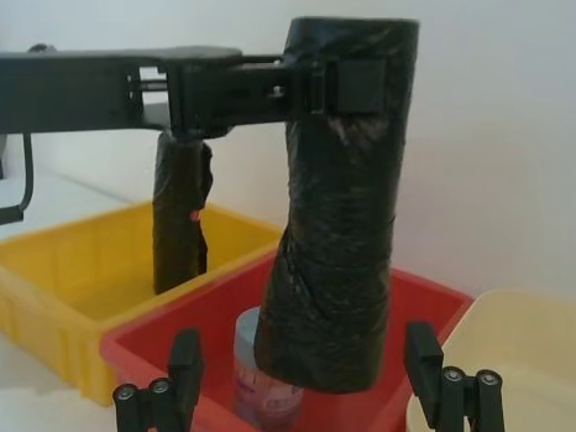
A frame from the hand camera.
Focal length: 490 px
* **the surface at x=48, y=138 depth value:** 80.6 cm.
* **the surface at x=506, y=144 depth value:** 43.6 cm.
* **the surface at x=38, y=216 depth value:** 64.6 cm.
